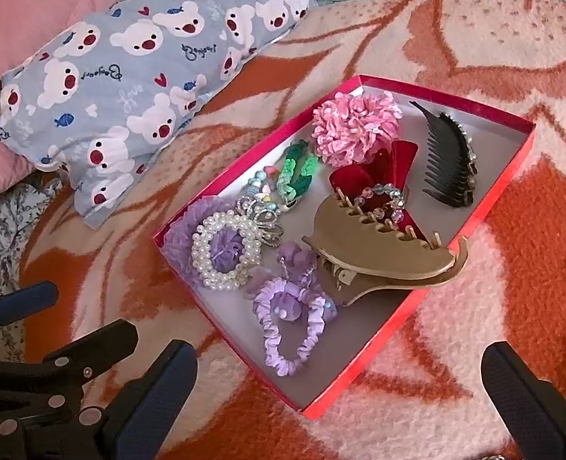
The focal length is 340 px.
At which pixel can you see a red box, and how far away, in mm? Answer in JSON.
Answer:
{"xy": [491, 202], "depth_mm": 213}

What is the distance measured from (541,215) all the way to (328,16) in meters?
0.480

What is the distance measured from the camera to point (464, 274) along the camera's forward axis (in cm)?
20.1

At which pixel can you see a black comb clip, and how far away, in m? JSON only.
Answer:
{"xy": [450, 161], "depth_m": 0.242}

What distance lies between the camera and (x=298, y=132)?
34.6 centimetres

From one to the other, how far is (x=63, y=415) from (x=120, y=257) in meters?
0.277

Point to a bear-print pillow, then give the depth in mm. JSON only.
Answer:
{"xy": [144, 72], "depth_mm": 407}

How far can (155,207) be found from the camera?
1.266 feet

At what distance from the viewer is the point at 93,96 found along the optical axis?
0.385 metres

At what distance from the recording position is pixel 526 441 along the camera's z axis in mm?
59

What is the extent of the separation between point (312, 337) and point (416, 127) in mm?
230

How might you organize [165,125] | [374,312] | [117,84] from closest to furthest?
[374,312] < [117,84] < [165,125]

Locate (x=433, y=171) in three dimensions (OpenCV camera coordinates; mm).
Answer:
(112, -45, 240)

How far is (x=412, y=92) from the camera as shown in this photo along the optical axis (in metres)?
0.318

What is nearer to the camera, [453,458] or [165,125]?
[453,458]

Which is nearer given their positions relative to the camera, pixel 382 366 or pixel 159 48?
pixel 382 366

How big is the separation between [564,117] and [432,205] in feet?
0.637

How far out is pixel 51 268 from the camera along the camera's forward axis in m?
0.405

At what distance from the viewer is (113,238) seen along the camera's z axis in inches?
14.80

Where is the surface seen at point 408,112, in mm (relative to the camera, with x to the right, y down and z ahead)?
(125, -123, 325)

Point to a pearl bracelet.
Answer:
(223, 249)

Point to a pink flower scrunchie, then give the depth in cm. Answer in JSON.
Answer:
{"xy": [355, 125], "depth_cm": 28.7}
